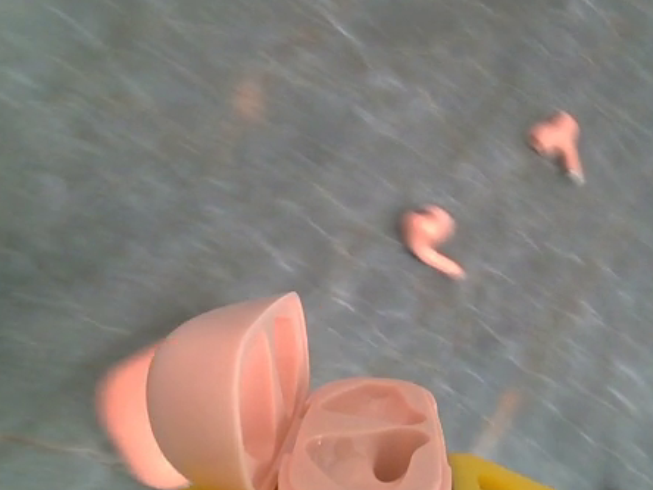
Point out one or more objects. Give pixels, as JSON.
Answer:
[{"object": "pink charging case", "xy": [364, 487]}]

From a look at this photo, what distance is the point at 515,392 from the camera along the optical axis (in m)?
0.24

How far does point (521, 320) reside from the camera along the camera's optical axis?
25.2 centimetres

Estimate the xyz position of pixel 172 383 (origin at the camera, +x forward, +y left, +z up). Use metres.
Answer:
(0.064, 0.017, -0.015)

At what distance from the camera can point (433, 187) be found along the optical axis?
260mm

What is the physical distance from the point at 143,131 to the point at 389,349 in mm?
129

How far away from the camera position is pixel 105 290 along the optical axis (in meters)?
0.21

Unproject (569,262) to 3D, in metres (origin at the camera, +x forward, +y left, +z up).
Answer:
(0.269, -0.116, -0.008)

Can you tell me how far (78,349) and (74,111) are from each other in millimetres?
90

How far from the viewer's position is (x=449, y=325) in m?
0.24

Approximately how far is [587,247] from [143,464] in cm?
21.8

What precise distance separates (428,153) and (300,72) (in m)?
0.07

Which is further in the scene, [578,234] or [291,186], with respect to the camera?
[578,234]

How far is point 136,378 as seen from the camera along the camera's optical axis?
18.5cm

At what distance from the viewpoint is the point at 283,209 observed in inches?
9.32

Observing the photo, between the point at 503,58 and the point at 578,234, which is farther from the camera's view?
the point at 503,58

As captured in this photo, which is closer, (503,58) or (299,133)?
(299,133)

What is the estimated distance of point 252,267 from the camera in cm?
22.6
